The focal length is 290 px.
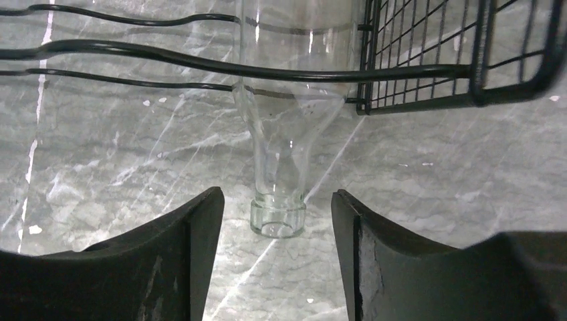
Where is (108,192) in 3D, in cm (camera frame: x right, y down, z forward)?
(-12.5, 2.3, 20.0)

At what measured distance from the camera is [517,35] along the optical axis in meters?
0.19

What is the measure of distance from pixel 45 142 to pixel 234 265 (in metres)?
0.15

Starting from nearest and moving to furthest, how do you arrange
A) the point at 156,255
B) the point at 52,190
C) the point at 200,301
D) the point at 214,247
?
1. the point at 156,255
2. the point at 200,301
3. the point at 214,247
4. the point at 52,190

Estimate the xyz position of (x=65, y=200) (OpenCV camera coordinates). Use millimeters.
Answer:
(-155, 29, 200)

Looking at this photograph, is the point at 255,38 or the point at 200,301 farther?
the point at 255,38

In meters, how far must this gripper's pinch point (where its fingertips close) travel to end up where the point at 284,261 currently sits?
0.08

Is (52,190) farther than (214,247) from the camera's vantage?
Yes

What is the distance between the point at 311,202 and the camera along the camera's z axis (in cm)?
20.2

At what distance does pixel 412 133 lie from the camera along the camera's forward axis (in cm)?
19.6

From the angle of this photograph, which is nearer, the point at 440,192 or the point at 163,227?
the point at 163,227

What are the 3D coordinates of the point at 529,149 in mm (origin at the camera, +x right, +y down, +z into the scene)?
(166, -7, 198)

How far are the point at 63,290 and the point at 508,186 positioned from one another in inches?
9.69

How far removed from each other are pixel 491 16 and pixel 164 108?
181mm

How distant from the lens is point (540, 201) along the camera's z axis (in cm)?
20.4

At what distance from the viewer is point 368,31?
0.607 ft

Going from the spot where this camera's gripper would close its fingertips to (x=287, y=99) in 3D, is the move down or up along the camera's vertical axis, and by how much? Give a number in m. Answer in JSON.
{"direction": "up", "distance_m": 0.054}

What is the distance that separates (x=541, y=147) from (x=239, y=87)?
20.9 cm

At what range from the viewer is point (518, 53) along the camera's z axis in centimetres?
18.9

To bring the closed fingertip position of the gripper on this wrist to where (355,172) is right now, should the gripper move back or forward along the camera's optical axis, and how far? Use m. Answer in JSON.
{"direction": "forward", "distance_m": 0.050}

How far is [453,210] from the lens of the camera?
20.4 cm

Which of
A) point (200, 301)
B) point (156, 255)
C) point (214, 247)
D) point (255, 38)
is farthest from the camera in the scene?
point (255, 38)

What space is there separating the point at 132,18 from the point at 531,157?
0.928 feet

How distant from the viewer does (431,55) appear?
7.44 inches

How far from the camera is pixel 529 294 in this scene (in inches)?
1.23

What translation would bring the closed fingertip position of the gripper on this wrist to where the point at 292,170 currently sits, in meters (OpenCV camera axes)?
(0.008, -0.011, 0.041)

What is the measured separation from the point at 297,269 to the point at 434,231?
10.2 centimetres
